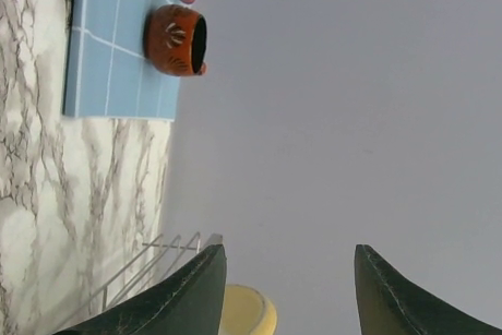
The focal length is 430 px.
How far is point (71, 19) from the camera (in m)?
0.344
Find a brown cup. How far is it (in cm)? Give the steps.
Pixel: (176, 30)
Edge pixels: (173, 74), (177, 5)
Span in pixels = √((177 − 173)² + (74 − 5)²) = 69 px
Physical span ≈ 7.8 cm
Distance from the camera = focal length × physical span / span in pixels = 430 × 7.8 / 69 = 48.6 cm
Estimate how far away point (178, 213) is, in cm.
72.3
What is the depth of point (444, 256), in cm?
71.4
